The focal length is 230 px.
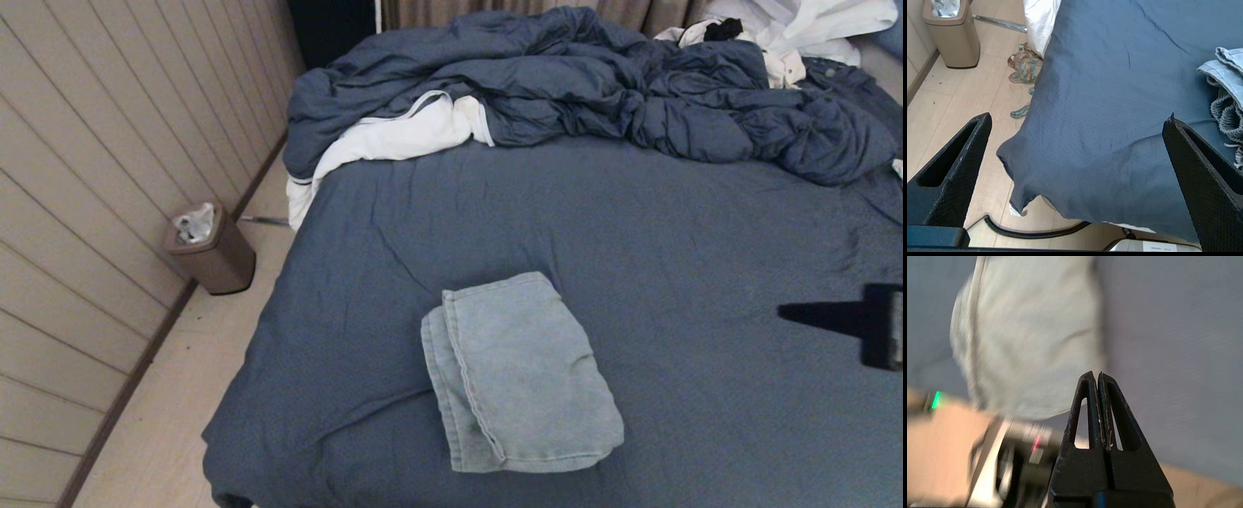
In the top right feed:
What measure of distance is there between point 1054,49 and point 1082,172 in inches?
10.70

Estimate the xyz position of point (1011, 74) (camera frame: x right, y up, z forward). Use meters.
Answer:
(-0.344, 0.277, 1.213)

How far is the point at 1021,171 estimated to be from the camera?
402 millimetres

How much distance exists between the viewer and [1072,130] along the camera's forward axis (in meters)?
0.39

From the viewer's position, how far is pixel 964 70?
1185mm

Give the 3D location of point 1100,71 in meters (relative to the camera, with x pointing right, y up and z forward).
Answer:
(0.048, 0.108, 0.454)

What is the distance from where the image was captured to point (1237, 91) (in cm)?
42.3

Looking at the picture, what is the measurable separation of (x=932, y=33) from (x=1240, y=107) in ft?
3.79

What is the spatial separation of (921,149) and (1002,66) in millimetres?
587

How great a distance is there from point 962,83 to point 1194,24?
1.05 meters

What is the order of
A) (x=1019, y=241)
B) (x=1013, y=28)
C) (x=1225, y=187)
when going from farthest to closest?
(x=1013, y=28), (x=1019, y=241), (x=1225, y=187)

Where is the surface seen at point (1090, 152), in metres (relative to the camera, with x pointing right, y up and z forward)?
(0.025, -0.043, 0.379)

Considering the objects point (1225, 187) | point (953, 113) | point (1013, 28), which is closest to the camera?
point (1225, 187)

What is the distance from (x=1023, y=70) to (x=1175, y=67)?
870 millimetres

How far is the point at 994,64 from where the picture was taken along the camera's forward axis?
1.23 metres

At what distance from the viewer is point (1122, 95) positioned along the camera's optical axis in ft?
1.43

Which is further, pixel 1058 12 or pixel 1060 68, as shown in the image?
pixel 1058 12

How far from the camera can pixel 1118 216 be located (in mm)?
422

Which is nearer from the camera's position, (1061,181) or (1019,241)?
(1061,181)

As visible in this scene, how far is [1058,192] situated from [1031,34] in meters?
0.84

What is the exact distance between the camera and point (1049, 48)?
1.654 ft

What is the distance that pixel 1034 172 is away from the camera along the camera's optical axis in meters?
0.39

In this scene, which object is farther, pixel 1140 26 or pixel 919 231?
pixel 1140 26
